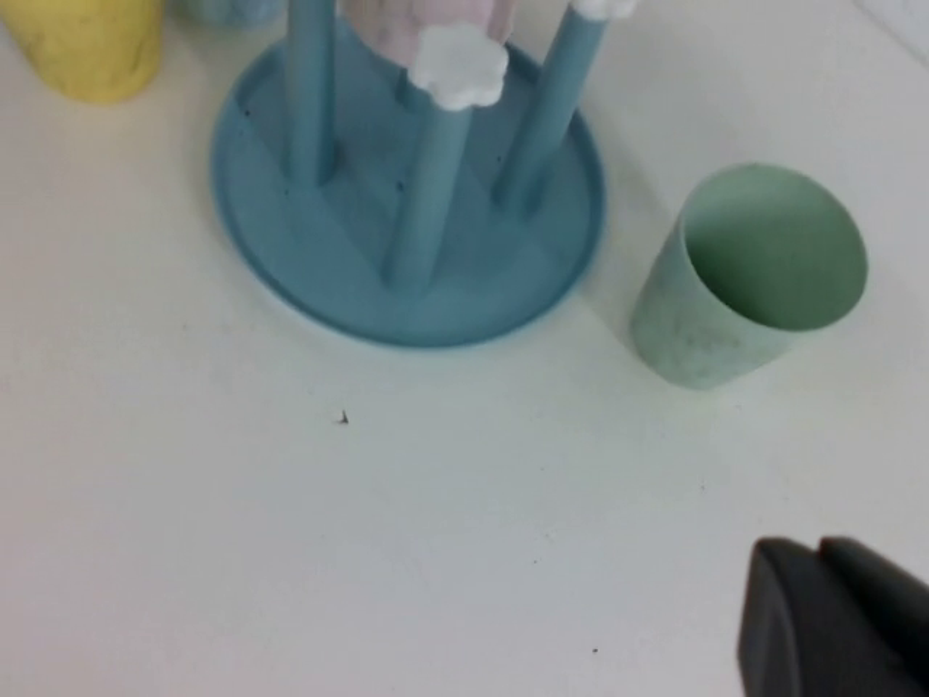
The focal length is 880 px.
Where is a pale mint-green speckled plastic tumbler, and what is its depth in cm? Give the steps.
Pixel: (762, 260)
Edges: (631, 334), (844, 206)
Apparent span = √((844 − 631)² + (334 − 206)²) = 249 px
True span ≈ 10.3 cm
Depth = focal length × true span / apparent span = 880 × 10.3 / 249 = 36.4 cm
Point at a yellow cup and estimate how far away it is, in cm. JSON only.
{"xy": [95, 50], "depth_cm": 37.5}
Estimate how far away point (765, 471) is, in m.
0.409
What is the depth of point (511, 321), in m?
0.406
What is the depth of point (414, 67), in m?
0.281
